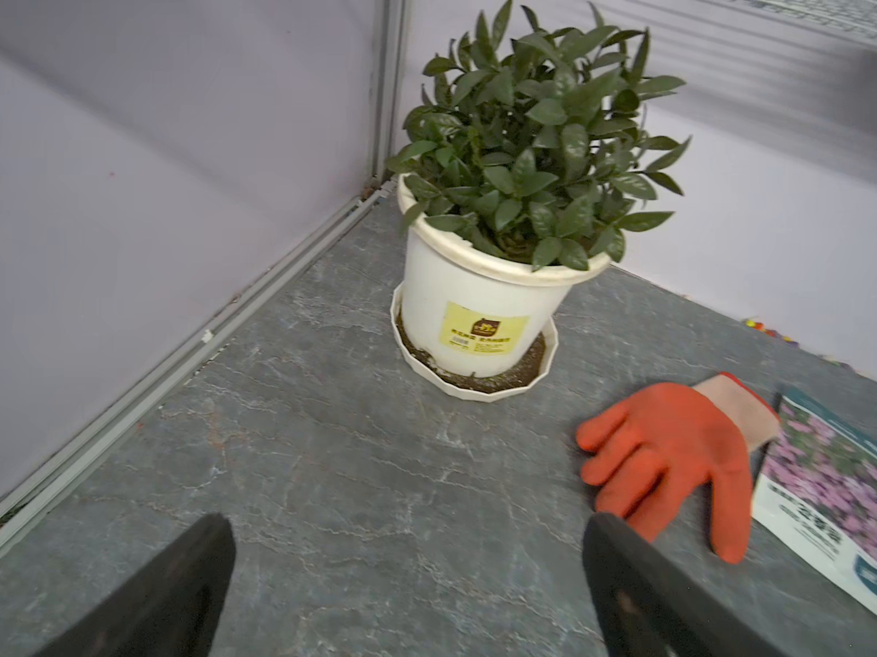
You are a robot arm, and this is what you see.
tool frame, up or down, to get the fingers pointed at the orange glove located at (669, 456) down
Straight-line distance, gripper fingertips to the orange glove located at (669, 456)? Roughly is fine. 31 cm
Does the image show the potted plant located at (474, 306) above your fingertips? yes
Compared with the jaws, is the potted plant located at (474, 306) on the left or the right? right
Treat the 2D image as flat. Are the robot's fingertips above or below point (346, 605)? above
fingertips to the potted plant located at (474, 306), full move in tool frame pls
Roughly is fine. 5 cm to the right / 2 cm down / 18 cm forward
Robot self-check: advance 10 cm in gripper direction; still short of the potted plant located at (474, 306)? yes
